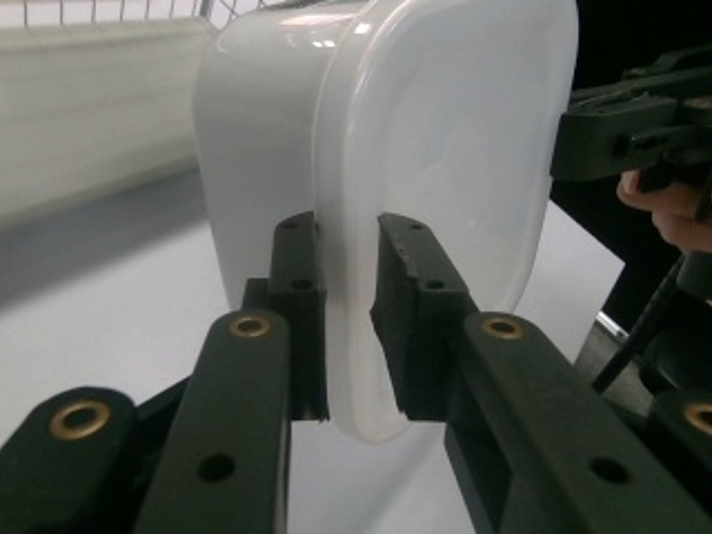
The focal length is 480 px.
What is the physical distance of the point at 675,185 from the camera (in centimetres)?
23.0

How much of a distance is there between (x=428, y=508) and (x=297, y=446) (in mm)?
83

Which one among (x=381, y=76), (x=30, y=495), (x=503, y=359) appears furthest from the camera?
(x=381, y=76)

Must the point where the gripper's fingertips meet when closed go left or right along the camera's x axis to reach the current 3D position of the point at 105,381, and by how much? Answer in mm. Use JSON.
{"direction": "left", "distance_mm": 120}

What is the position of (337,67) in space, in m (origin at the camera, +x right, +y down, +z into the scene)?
(-0.004, -0.042, 0.103)

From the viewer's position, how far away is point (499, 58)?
0.483ft

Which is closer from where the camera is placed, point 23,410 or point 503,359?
point 503,359

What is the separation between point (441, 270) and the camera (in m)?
0.085

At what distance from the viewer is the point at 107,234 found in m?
0.277

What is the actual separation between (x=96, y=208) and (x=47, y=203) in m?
0.032

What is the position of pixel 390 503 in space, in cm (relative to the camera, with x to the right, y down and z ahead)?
(1.8, 12.8, 26.3)

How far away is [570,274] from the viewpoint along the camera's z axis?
1.612 feet

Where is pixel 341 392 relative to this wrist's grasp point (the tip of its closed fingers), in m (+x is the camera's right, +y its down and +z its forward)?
(0.000, 0.037, 0.017)

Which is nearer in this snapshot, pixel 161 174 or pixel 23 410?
pixel 23 410

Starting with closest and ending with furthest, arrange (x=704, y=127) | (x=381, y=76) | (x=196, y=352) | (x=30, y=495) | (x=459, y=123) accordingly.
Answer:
(x=30, y=495) → (x=381, y=76) → (x=459, y=123) → (x=704, y=127) → (x=196, y=352)

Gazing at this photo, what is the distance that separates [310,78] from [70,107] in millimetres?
262

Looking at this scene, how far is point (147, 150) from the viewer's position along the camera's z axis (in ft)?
1.022

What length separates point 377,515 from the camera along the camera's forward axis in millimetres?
256

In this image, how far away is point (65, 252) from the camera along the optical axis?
25.7 cm

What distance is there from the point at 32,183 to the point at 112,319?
91 millimetres

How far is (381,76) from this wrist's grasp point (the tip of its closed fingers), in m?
0.038

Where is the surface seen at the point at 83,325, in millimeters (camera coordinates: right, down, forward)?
(-141, 31, 239)

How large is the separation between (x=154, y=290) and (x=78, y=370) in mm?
62

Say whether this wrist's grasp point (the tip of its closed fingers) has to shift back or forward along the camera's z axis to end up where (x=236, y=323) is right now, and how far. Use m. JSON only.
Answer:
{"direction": "back", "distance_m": 0.036}

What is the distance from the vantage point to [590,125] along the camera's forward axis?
184mm

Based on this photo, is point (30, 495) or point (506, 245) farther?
point (506, 245)
